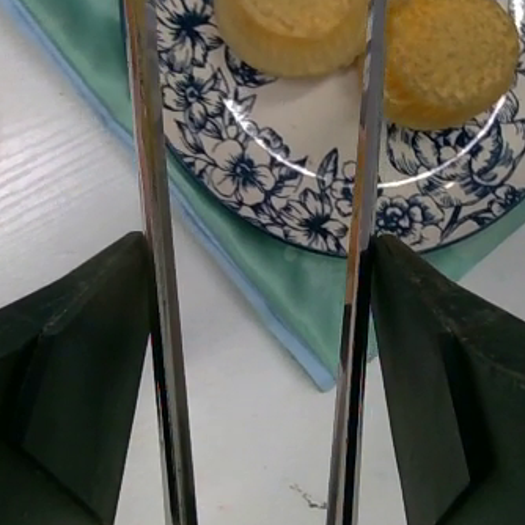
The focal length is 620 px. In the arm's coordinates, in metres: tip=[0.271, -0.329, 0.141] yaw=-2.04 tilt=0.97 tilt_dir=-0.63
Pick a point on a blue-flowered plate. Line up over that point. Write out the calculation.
Blue-flowered plate: at (253, 173)
Spot straight below the gripper: (216, 232)
Offset right in the image ≈ 0.016 m
Offset up in the image ≈ 0.025 m
Image right, in the arm's axes = (cos(yaw), sin(yaw)) = (cos(-2.04), sin(-2.04)) = (-0.452, -0.892)
Image up, in the arm's axes = (-sin(yaw), cos(yaw)) = (0.892, -0.452)
Move = offset right · image right + offset up · image up = 0.016 · (-0.452, -0.892) + 0.025 · (0.892, -0.452) = (0.015, -0.026) m
New position = tip + move = (0.271, -0.329) + (0.015, -0.026) = (0.286, -0.355) m
Length of the move = √(0.015² + (-0.026)²) = 0.030 m
Already lined up (within 0.02 m)? 0.030 ≥ 0.02, so no
